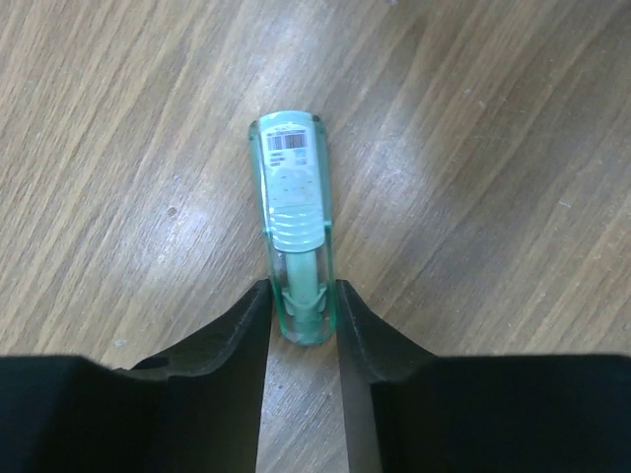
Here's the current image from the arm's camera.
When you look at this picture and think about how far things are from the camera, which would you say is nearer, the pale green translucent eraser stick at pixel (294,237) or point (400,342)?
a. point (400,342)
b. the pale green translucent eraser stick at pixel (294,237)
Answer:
a.
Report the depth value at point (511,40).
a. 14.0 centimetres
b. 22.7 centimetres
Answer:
a.
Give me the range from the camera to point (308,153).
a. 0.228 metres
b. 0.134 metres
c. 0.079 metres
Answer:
b.
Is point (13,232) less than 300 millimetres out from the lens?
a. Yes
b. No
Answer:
a.
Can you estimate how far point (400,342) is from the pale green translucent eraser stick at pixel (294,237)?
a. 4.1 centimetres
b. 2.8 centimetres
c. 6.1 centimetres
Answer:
c.
